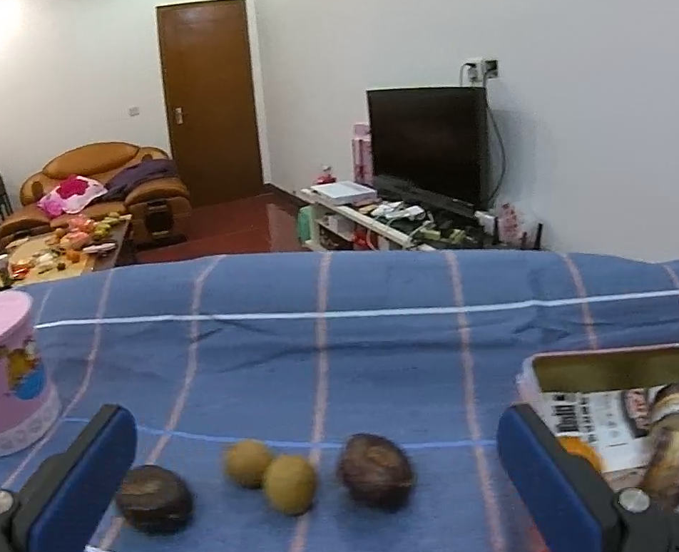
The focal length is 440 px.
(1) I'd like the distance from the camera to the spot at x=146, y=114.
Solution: 3.67 m
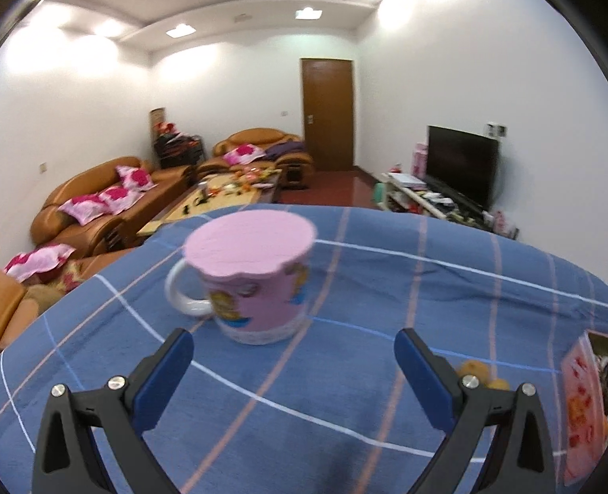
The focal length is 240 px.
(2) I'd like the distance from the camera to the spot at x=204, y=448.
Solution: 0.10 m
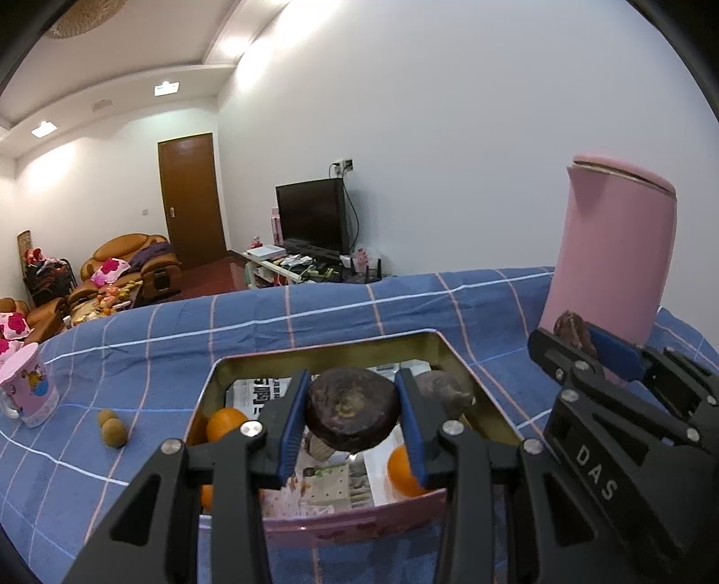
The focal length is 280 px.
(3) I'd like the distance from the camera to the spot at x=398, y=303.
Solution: 0.29 m
